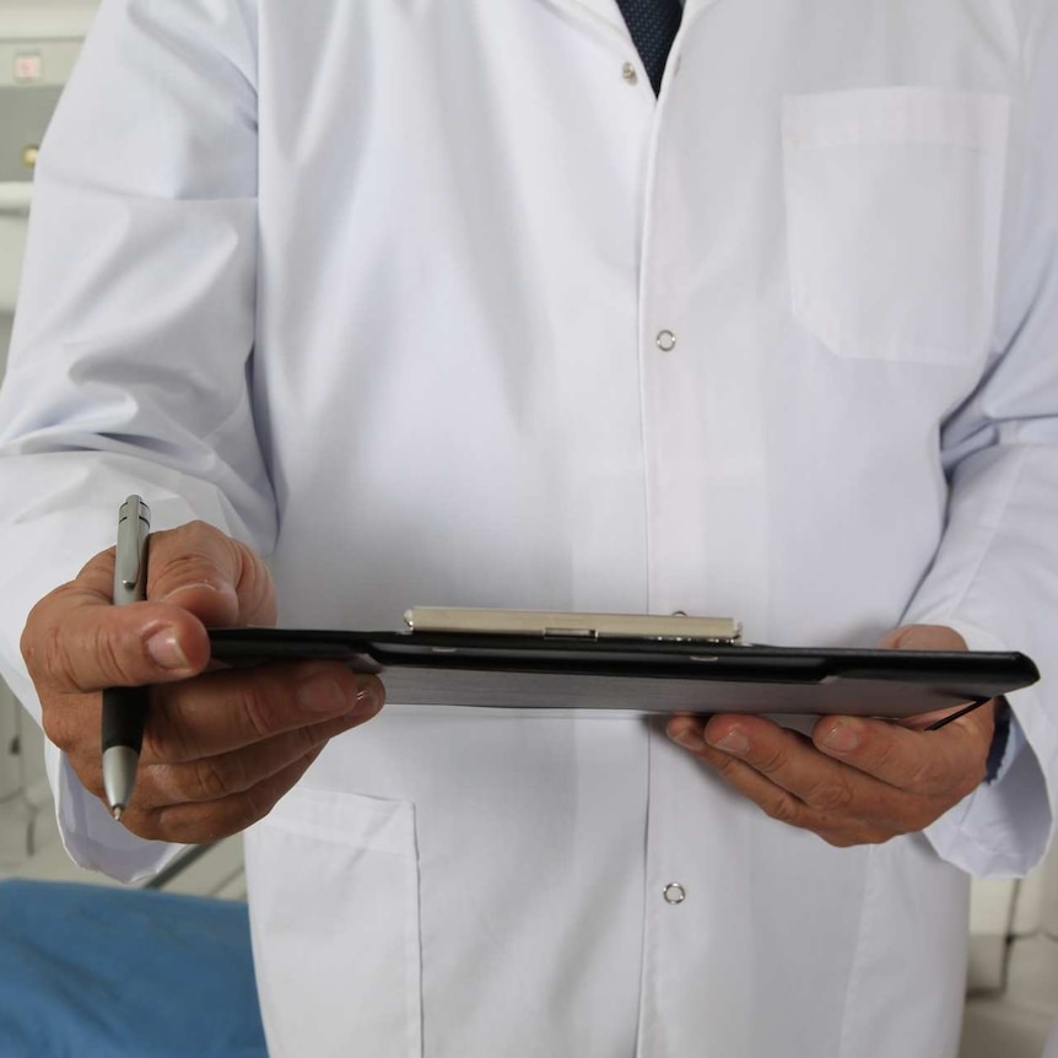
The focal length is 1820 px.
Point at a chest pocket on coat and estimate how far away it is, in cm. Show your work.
Location: (895, 220)
Edge pixels: (888, 90), (902, 360)
Size in pixels = sqrt((902 - 888)**2 + (360 - 90)**2) = 270 px
Real size ~ 14.9 cm
Depth = focal length * real size / size in pixels = 1820 * 14.9 / 270 = 100.4 cm
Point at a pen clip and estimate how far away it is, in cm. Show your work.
Location: (131, 548)
Edge pixels: (129, 593), (135, 496)
Size in pixels = sqrt((135 - 129)**2 + (593 - 496)**2) = 97 px
Real size ~ 3.7 cm
Depth = focal length * real size / size in pixels = 1820 * 3.7 / 97 = 69.4 cm
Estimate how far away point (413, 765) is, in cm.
95.2
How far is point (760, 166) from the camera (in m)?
0.987
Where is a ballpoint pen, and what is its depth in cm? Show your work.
Location: (125, 697)
Edge pixels: (118, 818), (135, 496)
Size in pixels = sqrt((135 - 118)**2 + (818 - 496)**2) = 322 px
Real size ~ 11.9 cm
Depth = focal length * real size / size in pixels = 1820 * 11.9 / 322 = 67.3 cm
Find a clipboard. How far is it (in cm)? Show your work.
Location: (633, 669)
Edge pixels: (210, 638), (1032, 681)
Size in pixels = sqrt((1032 - 210)**2 + (681 - 638)**2) = 823 px
Real size ~ 31.0 cm
Depth = focal length * real size / size in pixels = 1820 * 31.0 / 823 = 68.6 cm
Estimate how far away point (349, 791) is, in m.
0.960
